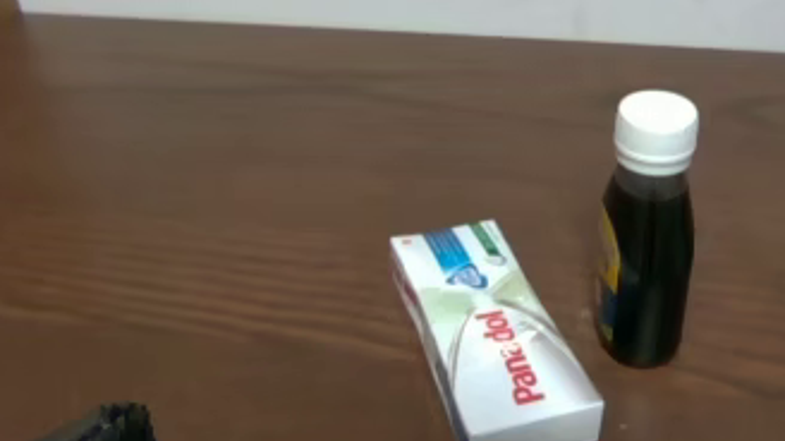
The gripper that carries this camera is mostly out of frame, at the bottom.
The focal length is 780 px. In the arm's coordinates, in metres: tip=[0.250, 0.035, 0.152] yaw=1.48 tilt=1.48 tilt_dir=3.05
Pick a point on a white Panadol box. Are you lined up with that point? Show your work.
White Panadol box: at (491, 339)
Going straight down, the gripper lands: below the image
Offset right in the image ≈ -0.004 m
Offset up in the image ≈ 0.153 m
Image right, in the arm's axes = (cos(yaw), sin(yaw)) = (cos(1.48), sin(1.48)) = (0.091, 0.996)
Image up, in the arm's axes = (-sin(yaw), cos(yaw)) = (-0.996, 0.091)
Move = offset right × image right + offset up × image up = -0.004 × (0.091, 0.996) + 0.153 × (-0.996, 0.091) = (-0.153, 0.010) m
Goal = tip + move = (0.250, 0.035) + (-0.153, 0.010) = (0.097, 0.045) m
Length of the move = √((-0.153)² + 0.010²) = 0.153 m
Lined up (within 0.02 m)? 0.153 ≥ 0.02, so no
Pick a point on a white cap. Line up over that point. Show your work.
White cap: at (656, 130)
Going straight down, the gripper lands: below the image
Offset right in the image ≈ 0.052 m
Offset up in the image ≈ 0.173 m
Image right, in the arm's axes = (cos(yaw), sin(yaw)) = (cos(1.48), sin(1.48)) = (0.091, 0.996)
Image up, in the arm's axes = (-sin(yaw), cos(yaw)) = (-0.996, 0.091)
Move = offset right × image right + offset up × image up = 0.052 × (0.091, 0.996) + 0.173 × (-0.996, 0.091) = (-0.168, 0.068) m
Goal = tip + move = (0.250, 0.035) + (-0.168, 0.068) = (0.082, 0.103) m
Length of the move = √((-0.168)² + 0.068²) = 0.181 m
Lined up to begin with (within 0.02 m)? 0.181 ≥ 0.02, so no
